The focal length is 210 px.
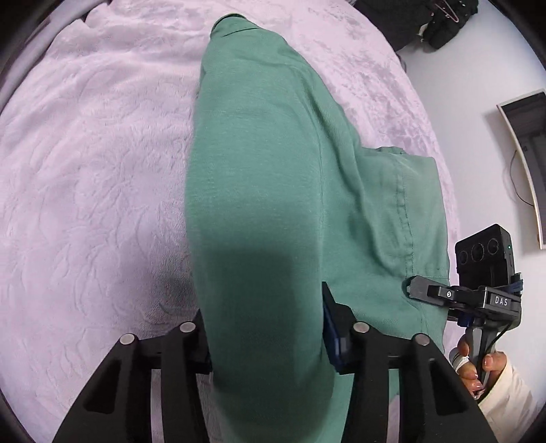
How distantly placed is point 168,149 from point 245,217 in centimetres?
9.5

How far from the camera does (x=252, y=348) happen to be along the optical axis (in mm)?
75

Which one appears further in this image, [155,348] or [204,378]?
[204,378]

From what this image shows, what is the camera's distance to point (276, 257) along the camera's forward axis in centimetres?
8.1

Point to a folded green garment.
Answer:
[273, 190]

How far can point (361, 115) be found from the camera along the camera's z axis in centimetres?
22.4

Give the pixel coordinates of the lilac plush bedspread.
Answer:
[85,170]

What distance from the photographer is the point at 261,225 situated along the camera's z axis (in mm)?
80

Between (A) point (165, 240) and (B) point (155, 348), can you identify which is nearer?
(B) point (155, 348)

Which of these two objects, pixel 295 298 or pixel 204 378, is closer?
pixel 295 298

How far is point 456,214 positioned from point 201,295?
18.15 inches

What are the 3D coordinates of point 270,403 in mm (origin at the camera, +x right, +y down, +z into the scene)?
(-2, 76, 71)

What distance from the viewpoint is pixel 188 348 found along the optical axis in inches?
2.62

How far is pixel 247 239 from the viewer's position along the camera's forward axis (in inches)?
3.11

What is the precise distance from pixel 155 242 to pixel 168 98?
11.4 cm

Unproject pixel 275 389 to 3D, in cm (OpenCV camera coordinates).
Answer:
(0.0, 6.7, 7.3)

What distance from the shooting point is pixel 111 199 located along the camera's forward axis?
0.106 m

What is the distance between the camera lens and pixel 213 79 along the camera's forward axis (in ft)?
0.353

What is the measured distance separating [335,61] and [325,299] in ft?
1.164
